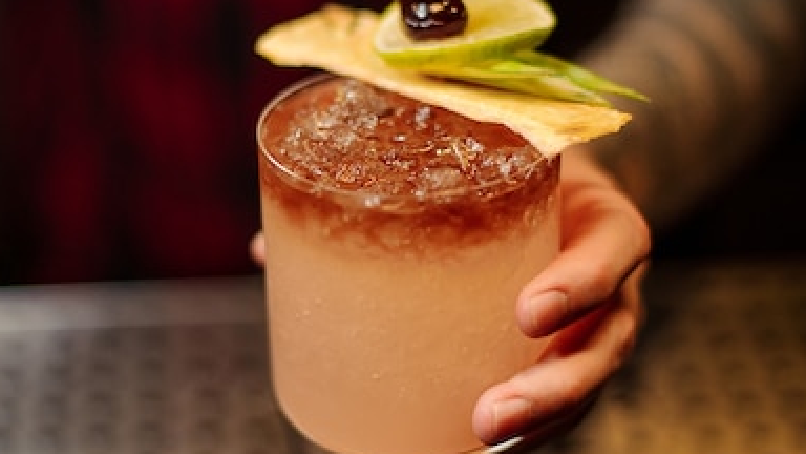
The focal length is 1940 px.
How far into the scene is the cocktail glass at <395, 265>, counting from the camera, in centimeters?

52.5 centimeters

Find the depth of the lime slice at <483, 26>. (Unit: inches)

21.0 inches

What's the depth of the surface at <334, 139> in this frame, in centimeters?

54.1 centimeters

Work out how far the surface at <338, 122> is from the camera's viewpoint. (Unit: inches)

21.6 inches

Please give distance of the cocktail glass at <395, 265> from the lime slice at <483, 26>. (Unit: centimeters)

7.1 centimeters

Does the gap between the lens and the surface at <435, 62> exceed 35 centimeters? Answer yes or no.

Yes

